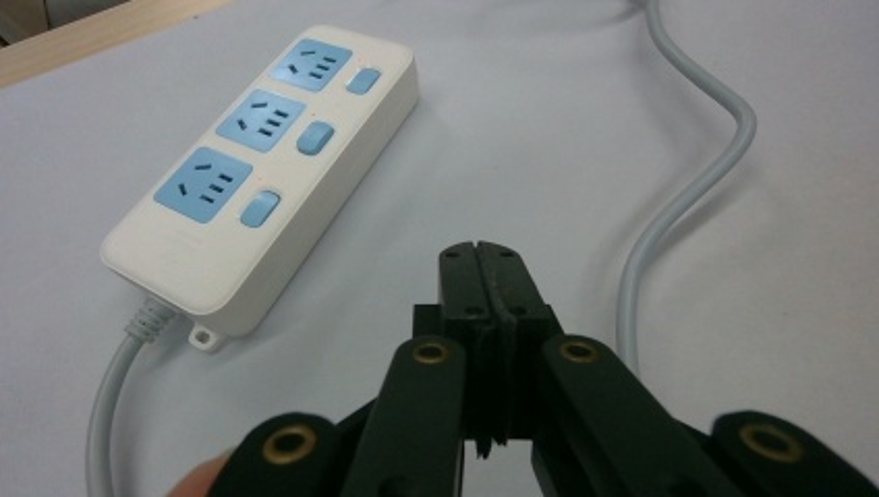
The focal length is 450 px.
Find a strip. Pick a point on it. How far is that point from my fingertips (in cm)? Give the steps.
Where the fingertips would meet: at (480, 274), depth ≈ 11.2 cm
Strip: at (264, 160), depth ≈ 20.3 cm
Ahead = object depth − fingertip depth = 20.3 − 11.2 = 9.1 cm
Right of the fingertips ≈ -8.9 cm
Down from the fingertips ≈ -4.6 cm
Straight-line distance = √(ahead² + right² + down²) = √(9.1² + (-8.9)² + (-4.6)²) = 13.5 cm
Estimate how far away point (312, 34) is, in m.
0.246
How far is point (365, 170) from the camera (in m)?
0.227
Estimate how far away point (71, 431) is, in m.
0.179
